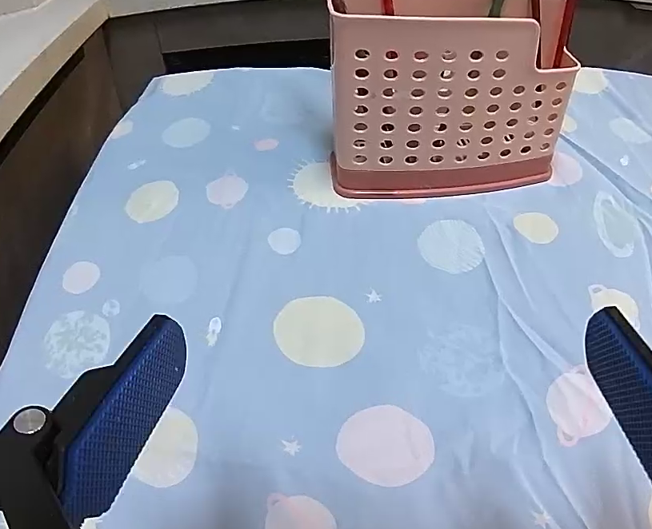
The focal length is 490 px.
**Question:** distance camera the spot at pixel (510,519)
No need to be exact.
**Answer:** 8 inches.

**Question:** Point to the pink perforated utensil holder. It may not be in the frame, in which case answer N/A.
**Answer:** (448,108)

